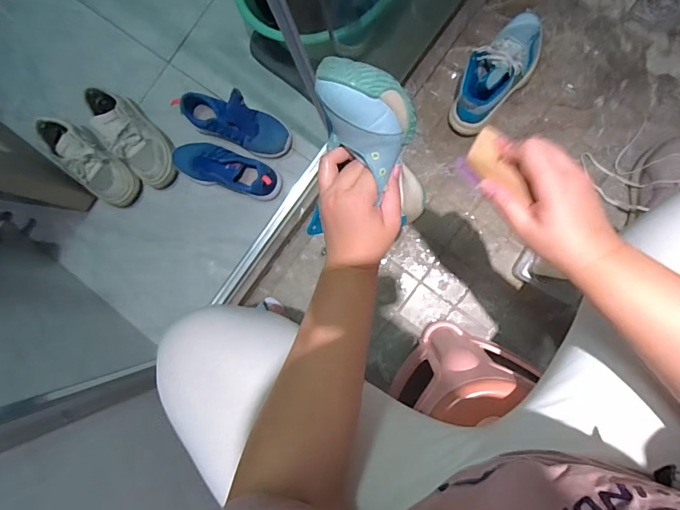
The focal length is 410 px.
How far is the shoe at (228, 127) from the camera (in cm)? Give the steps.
Edge pixels: (181, 96), (291, 143)
True size across the line of sight ≈ 28.2 cm
Apparent size = sqrt((291 - 181)^2 + (143 - 96)^2) = 120 px
Distance from the camera = focal length * true size / apparent size = 410 * 28.2 / 120 = 96.3 cm
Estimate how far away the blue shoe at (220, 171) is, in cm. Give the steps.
Edge pixels: (172, 154), (281, 185)
True size across the line of sight ≈ 27.0 cm
Apparent size = sqrt((281 - 172)^2 + (185 - 154)^2) = 113 px
Distance from the camera = focal length * true size / apparent size = 410 * 27.0 / 113 = 98.0 cm
